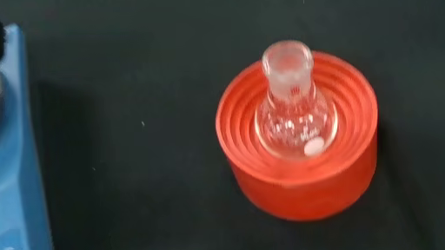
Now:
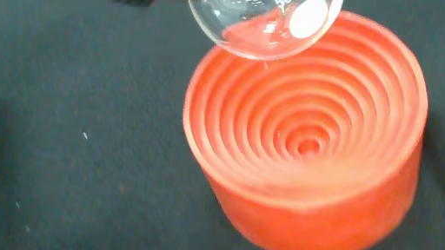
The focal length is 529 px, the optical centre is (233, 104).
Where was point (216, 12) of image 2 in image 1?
moved
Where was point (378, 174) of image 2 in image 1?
[338, 166]
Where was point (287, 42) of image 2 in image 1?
moved
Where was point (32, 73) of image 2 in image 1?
[105, 73]
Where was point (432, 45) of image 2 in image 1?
[399, 75]
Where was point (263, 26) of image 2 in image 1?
moved
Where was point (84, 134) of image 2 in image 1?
[143, 123]
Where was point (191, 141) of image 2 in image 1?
[220, 136]
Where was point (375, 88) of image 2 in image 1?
[347, 108]
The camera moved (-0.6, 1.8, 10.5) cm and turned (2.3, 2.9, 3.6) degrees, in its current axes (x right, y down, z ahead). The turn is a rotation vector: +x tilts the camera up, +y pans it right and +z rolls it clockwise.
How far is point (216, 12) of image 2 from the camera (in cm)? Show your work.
Match in image 1: it moved, so can't triangulate
Depth: about 17.5 cm
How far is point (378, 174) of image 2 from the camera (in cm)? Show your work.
Match in image 1: (338, 166)
Lens distortion: small
Corrected for the turn = (338, 166) rotated by (-2.3, -2.9, -3.6) degrees = (315, 181)
Parallax in x = 315 - 378 = -63 px
Pixels from centre = 315 - 233 = 82 px
Depth = (focal length * move right - pixels from centre * move ahead) / parallax = (529 * (-0.6) - 82 * 10.5) / (-63) = (-317.4 - 861) / (-63) = -1178.4 / (-63) = 18.7 cm
